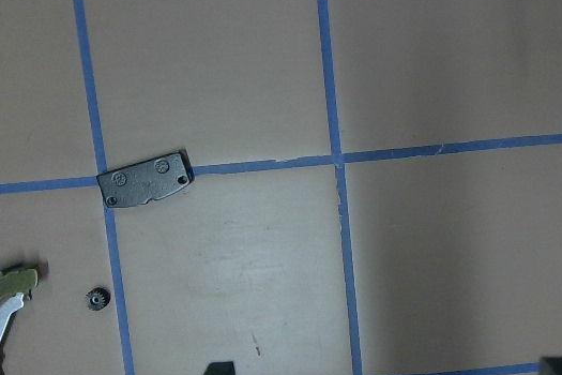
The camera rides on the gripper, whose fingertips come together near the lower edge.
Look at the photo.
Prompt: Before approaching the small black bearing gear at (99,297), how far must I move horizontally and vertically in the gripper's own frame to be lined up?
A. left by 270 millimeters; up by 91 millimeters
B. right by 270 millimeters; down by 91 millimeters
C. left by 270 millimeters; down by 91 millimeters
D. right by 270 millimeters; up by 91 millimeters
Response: C

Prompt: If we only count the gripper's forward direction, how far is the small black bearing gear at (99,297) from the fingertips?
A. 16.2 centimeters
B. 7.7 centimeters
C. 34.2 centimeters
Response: C

